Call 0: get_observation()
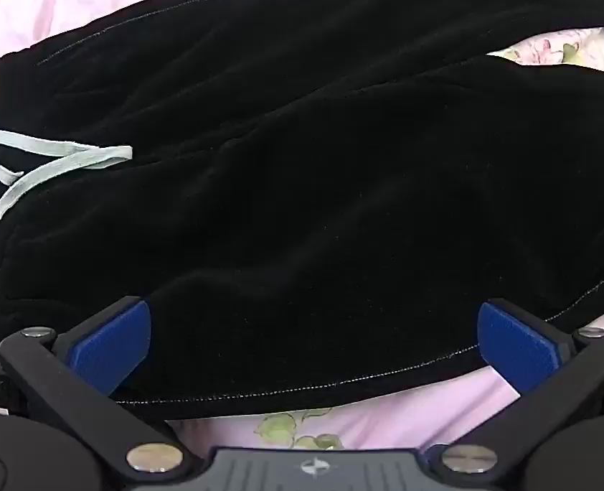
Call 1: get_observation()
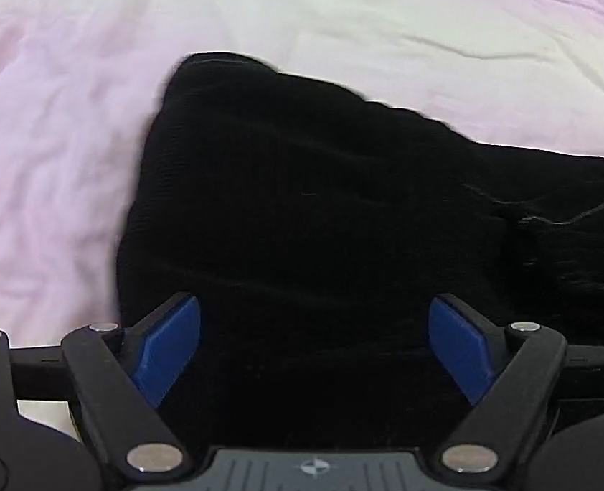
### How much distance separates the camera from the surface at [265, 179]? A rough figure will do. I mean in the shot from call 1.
262 millimeters

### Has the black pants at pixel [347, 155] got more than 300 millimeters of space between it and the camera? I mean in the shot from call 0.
Yes

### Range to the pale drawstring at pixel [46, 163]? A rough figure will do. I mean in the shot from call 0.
491 millimeters

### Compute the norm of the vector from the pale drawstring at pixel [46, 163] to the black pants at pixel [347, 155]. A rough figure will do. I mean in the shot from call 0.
297 millimeters

